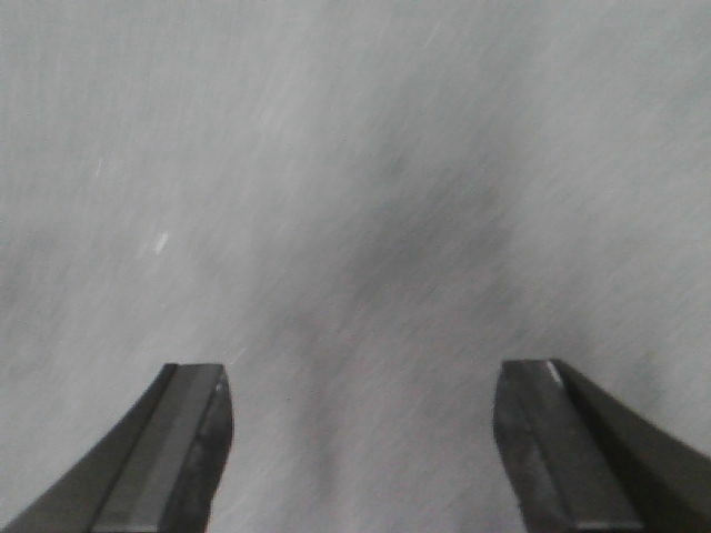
distance from camera to the point at (371,486)?
0.228 m
Estimate the camera's range to the point at (319,438).
0.233 m
what is distance of the point at (163,201) to the camera
0.251 m
Depth of the point at (553,144) from the viewer?
0.249 m
what is distance of the point at (306,463) to the camera
0.231 m
i need the depth for the point at (359,365)
0.238 m
What's the depth of the point at (69,240) in this frame?
0.248 m
Report the point-to-point distance between the point at (163,201) and the point at (371,486).
0.154 m
